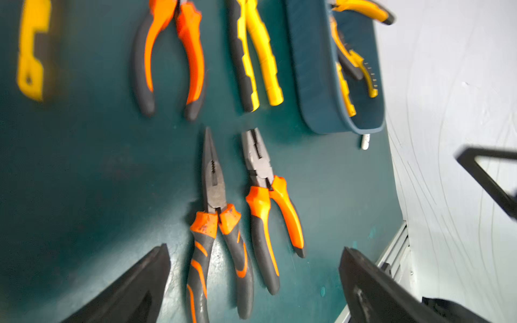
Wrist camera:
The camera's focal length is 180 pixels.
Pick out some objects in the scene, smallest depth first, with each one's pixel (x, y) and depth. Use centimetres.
orange black pliers: [204, 229], 14.3 cm
orange black pliers: [188, 19], 14.8 cm
yellow black tool: [243, 15], 18.7 cm
orange black pliers: [266, 186], 19.7 cm
blue plastic bin: [314, 54], 22.6 cm
yellow black tool: [350, 67], 28.9 cm
yellow black tool: [370, 77], 30.1 cm

